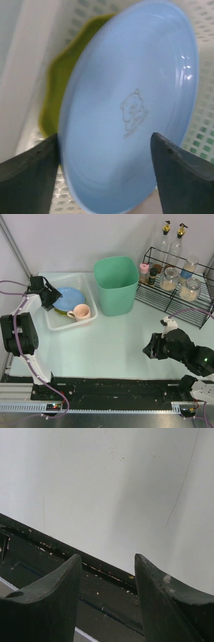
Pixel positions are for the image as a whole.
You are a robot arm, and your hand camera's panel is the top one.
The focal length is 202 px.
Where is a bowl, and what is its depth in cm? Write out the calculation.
Position in the image: (55, 93)
Endpoints: (39, 127), (94, 17)
Apparent size = sqrt((94 - 39)^2 + (127 - 17)^2) = 123 px
Real size ≈ 10.9 cm
Distance = focal length * real size / apparent size = 202 * 10.9 / 123 = 17.9 cm
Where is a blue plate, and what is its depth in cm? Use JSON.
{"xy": [127, 117], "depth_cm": 18.4}
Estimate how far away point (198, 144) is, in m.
0.27
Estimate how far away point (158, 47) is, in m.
0.16
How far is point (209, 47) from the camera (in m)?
0.26
